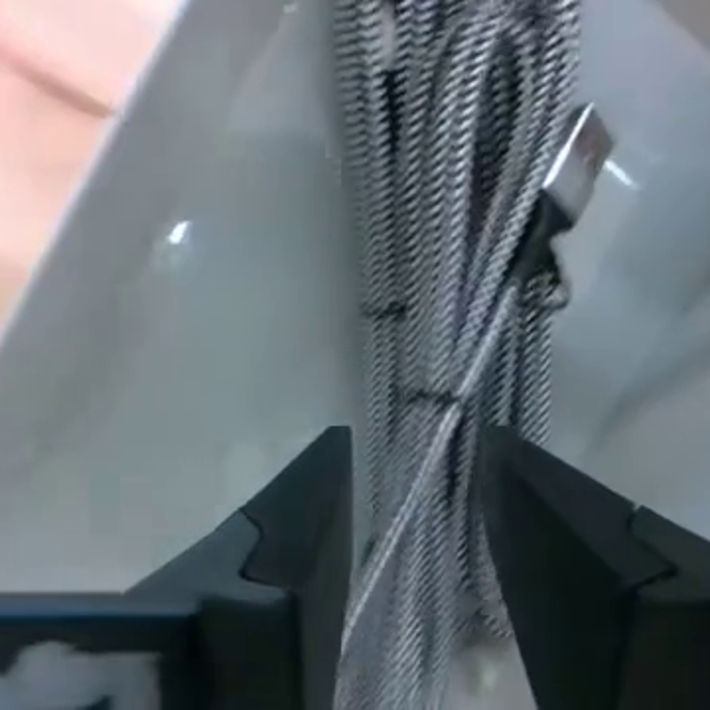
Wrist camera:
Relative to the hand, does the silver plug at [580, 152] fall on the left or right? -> For the silver plug at [580, 152], it's right.
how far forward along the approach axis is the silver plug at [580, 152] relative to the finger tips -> Still 1.8 inches.
